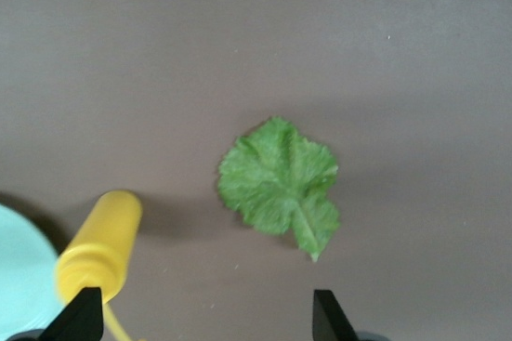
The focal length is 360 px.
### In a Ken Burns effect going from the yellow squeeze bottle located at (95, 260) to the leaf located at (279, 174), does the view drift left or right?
right

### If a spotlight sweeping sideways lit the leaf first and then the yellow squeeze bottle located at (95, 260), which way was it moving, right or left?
left

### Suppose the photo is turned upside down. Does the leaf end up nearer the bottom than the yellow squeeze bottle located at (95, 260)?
yes

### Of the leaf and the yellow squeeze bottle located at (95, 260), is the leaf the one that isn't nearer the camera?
yes

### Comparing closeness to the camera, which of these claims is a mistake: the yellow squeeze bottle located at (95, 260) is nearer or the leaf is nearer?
the leaf is nearer

